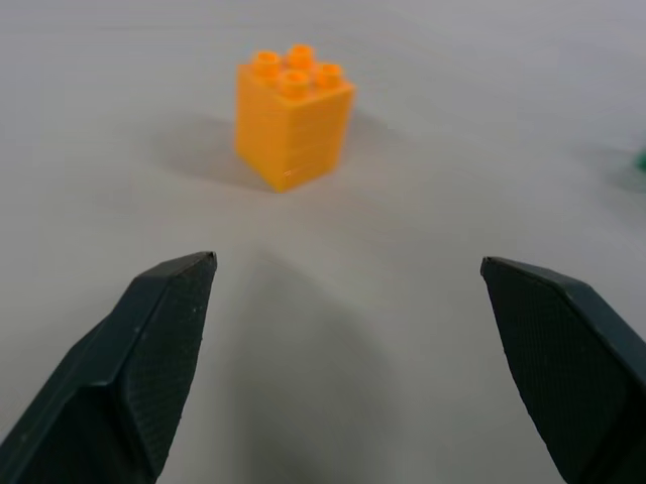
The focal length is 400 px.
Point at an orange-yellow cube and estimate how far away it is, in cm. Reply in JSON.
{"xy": [293, 117], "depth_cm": 14.1}
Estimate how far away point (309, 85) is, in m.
0.148
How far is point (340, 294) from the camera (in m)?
0.123
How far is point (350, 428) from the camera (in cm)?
9.0
